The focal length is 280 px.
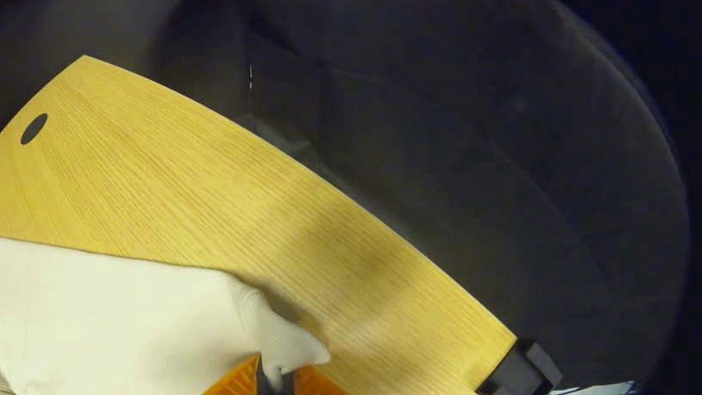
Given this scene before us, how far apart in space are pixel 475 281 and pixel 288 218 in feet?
2.753

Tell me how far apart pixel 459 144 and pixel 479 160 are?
0.179 ft

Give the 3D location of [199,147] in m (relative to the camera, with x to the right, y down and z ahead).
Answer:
(-0.112, -0.048, 0.187)

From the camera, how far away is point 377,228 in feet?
0.577

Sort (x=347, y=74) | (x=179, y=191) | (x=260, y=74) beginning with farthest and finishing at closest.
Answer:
(x=260, y=74) → (x=347, y=74) → (x=179, y=191)

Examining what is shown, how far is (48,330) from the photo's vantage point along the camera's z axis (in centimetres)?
8.7

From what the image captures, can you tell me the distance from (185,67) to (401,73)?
0.493 metres

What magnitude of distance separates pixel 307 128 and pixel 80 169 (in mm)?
693

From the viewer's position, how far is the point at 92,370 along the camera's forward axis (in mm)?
87

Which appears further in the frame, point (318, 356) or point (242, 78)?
point (242, 78)

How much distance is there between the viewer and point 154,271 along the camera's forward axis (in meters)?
0.137

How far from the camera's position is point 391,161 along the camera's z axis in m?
0.710

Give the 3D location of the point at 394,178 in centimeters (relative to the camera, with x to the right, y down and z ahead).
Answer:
(12.2, -6.0, 76.1)

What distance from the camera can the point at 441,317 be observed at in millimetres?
155

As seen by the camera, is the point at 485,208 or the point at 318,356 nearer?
the point at 318,356

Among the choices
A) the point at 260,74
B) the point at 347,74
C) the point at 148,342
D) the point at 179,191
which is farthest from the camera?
the point at 260,74

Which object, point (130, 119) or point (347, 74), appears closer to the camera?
point (130, 119)

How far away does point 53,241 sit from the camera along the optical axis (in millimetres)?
127

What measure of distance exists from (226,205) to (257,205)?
0.021m

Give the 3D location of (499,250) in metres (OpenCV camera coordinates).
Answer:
(0.413, 0.136, 0.663)

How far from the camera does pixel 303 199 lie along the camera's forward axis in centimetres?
17.8

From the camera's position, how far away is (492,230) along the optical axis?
2.105 feet

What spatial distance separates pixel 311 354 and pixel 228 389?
0.052 meters
